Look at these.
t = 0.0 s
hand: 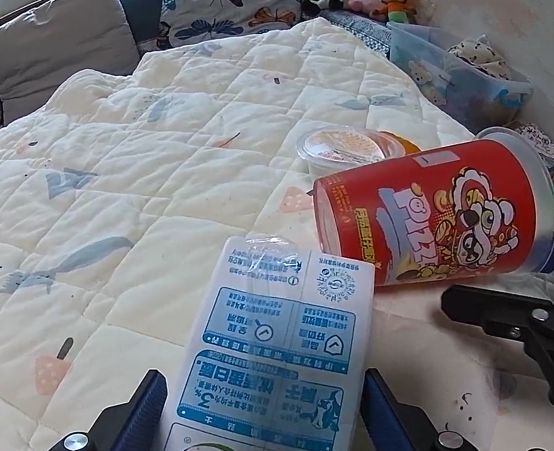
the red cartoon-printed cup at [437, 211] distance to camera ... 13.5 cm
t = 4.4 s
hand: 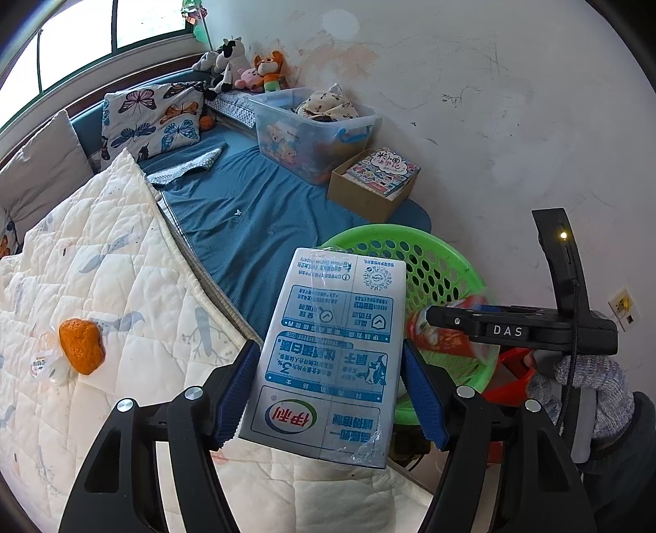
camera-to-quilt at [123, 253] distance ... 22.6 cm
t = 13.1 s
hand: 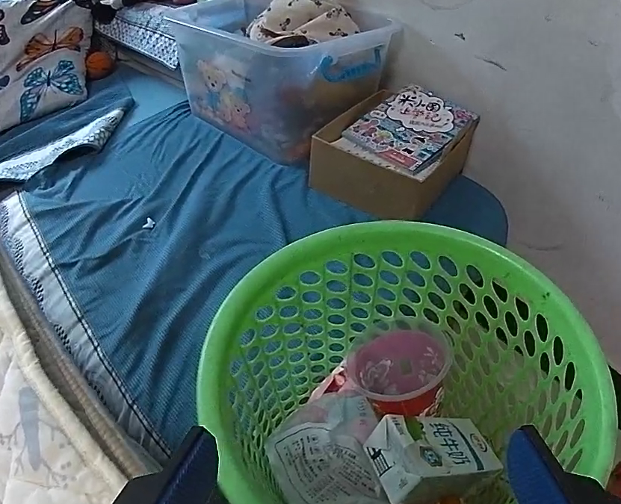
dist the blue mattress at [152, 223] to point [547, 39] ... 73.2 cm
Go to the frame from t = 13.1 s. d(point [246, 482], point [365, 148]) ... 67.5 cm
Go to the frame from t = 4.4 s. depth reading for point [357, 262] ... 12.8 cm
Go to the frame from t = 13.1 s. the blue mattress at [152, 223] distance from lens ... 75.4 cm
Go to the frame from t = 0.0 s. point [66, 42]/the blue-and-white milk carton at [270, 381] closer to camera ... The blue-and-white milk carton at [270, 381]
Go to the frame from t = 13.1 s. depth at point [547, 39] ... 64.0 cm
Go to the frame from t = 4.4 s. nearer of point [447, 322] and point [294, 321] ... Point [294, 321]
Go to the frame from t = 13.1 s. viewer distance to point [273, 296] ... 32.2 cm
